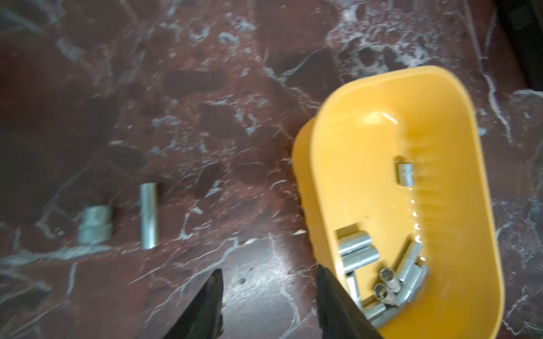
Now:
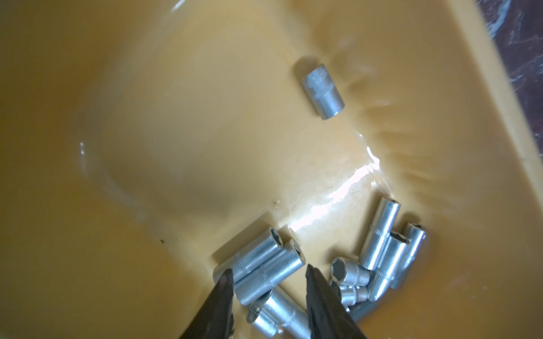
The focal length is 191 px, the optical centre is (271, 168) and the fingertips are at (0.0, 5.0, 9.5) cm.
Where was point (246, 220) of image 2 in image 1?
[351, 220]
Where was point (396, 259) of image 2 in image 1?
[415, 280]
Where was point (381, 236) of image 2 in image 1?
[410, 262]
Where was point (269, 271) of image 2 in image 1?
[360, 256]
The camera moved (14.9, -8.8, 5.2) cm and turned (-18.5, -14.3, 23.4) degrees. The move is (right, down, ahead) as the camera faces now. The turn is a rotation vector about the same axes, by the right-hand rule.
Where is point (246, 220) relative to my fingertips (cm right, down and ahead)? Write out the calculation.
In image 1: (351, 220)
Lens distortion: small
Corrected for the turn = (351, 220) rotated by (18.5, 14.3, -23.4) degrees = (417, 110)
Disparity in x = 417 - 246 = 171 px
Pixels from centre = 417 - 271 = 146 px
Depth = (focal length × move right - pixels from centre × move ahead) / disparity = (191 × 14.9 - 146 × 5.2) / 171 = (2845.9 - 759.2) / 171 = 2086.7 / 171 = 12.2 cm
Right of the camera ≈ -1.6 cm
Down from the camera ≈ 3.1 cm
From the fingertips = (right, down, depth) - fingertips = (-1.6, 3.1, 12.2) - (0.0, 5.0, 9.5) = (-1.6, -1.9, 2.7) cm
Between the fingers? no
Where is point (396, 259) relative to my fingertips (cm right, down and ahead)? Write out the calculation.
In image 1: (415, 280)
Lens distortion: small
Corrected for the turn = (415, 280) rotated by (18.5, 14.3, -23.4) degrees = (518, 144)
Disparity in x = 518 - 396 = 122 px
Pixels from centre = 518 - 271 = 247 px
Depth = (focal length × move right - pixels from centre × move ahead) / disparity = (191 × 14.9 - 247 × 5.2) / 122 = (2845.9 - 1284.4) / 122 = 1561.5 / 122 = 12.8 cm
Right of the camera ≈ 8.4 cm
Down from the camera ≈ 5.7 cm
From the fingertips = (right, down, depth) - fingertips = (8.4, 5.7, 12.8) - (0.0, 5.0, 9.5) = (8.4, 0.7, 3.3) cm
Between the fingers? no
